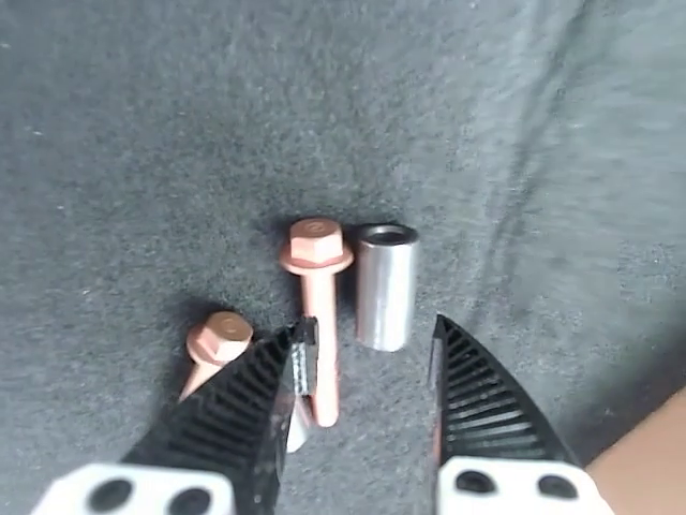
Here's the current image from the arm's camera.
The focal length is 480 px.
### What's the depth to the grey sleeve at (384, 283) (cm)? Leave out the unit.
13.8

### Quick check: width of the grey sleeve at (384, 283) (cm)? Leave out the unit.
1.7

